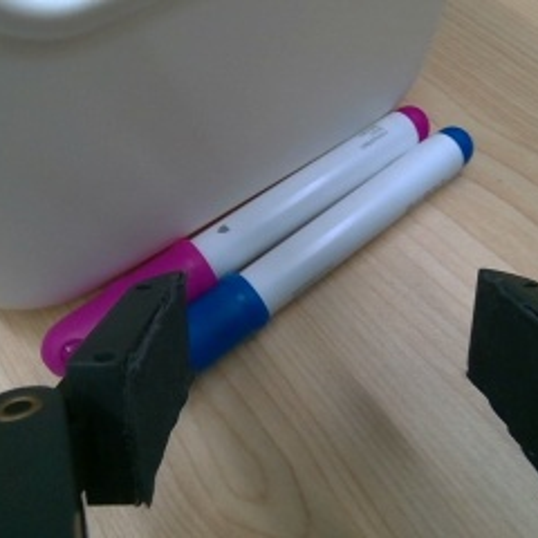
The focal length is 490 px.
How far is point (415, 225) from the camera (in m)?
0.156
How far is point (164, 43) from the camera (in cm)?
8.0
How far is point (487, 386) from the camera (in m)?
0.090
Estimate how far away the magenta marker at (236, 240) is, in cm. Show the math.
Actual size ~ 1.4 cm
Edge pixels: (223, 218), (248, 260)
Size in pixels = sqrt((248 - 223)**2 + (260 - 218)**2) = 49 px
Distance = focal length * actual size / size in pixels = 490 * 1.4 / 49 = 14.0 cm
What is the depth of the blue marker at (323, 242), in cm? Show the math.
Actual size ~ 1.4 cm
Edge pixels: (309, 224), (340, 263)
Size in pixels = sqrt((340 - 309)**2 + (263 - 224)**2) = 50 px
Distance = focal length * actual size / size in pixels = 490 * 1.4 / 50 = 13.7 cm
